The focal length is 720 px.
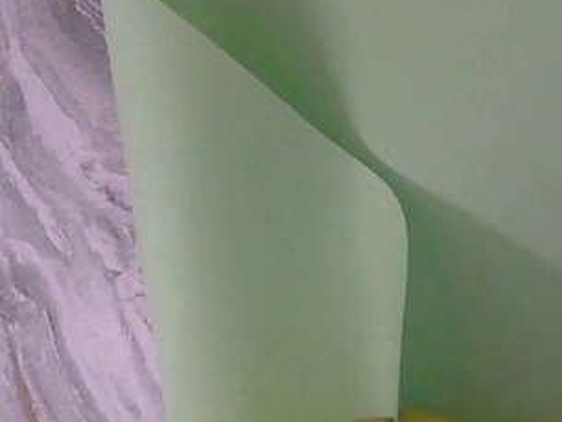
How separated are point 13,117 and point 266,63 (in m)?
0.057

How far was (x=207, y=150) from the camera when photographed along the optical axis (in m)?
0.108

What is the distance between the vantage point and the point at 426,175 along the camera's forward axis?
0.303 ft

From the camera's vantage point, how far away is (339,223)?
9.9cm

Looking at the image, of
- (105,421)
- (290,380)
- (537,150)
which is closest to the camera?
(537,150)

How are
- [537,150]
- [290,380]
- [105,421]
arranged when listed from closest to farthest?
[537,150], [290,380], [105,421]

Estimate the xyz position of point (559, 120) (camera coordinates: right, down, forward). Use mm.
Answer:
(34, -11, 83)

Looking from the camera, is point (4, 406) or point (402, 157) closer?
point (402, 157)

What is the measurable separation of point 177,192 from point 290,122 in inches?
0.83

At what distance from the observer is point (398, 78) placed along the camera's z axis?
9.3 cm

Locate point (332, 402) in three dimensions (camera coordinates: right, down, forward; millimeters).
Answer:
(7, 27, 103)

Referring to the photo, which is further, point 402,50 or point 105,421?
point 105,421

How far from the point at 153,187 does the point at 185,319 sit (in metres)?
0.021

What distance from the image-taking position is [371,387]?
0.099 m

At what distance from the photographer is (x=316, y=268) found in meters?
0.102

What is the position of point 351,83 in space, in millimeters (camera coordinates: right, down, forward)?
(10, -17, 97)

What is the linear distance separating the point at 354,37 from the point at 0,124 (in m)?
0.074

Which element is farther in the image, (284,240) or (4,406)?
(4,406)

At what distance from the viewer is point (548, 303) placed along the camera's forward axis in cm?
8.6

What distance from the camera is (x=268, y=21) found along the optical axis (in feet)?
0.337

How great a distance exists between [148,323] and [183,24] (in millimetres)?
48

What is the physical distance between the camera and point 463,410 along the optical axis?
0.093 metres
